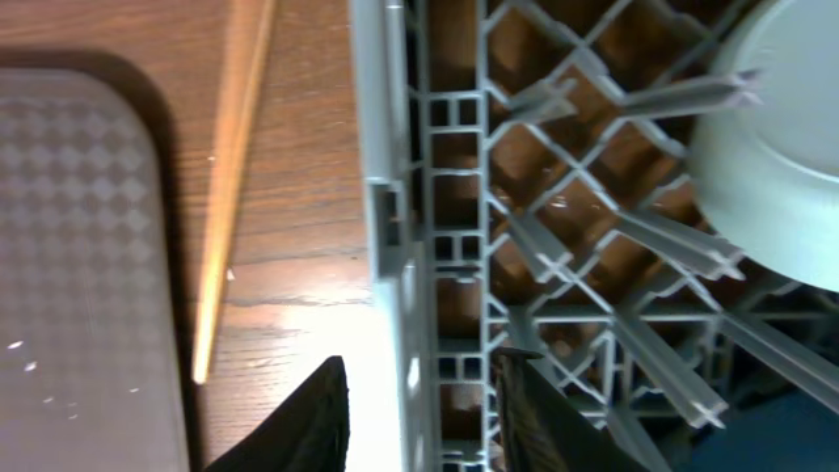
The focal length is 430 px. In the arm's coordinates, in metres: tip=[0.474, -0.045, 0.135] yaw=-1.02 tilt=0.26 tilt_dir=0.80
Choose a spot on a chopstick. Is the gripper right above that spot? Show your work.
Chopstick: at (245, 37)
Spot straight below the gripper: (433, 257)
Error right in the picture ≈ -0.100 m
Error up in the picture ≈ 0.113 m
Picture right, in the arm's axes = (cos(yaw), sin(yaw)) = (cos(-1.02), sin(-1.02)) = (0.523, -0.852)
Picture up, in the arm's axes = (-sin(yaw), cos(yaw)) = (0.852, 0.523)
Move = error right × picture right + error up × picture up = -0.100 × (0.523, -0.852) + 0.113 × (0.852, 0.523) = (0.044, 0.144) m
Goal = tip + move = (0.474, -0.045) + (0.044, 0.144) = (0.518, 0.099) m
Length of the move = √(0.044² + 0.144²) = 0.151 m
Lined up (within 0.02 m)? 0.151 ≥ 0.02, so no
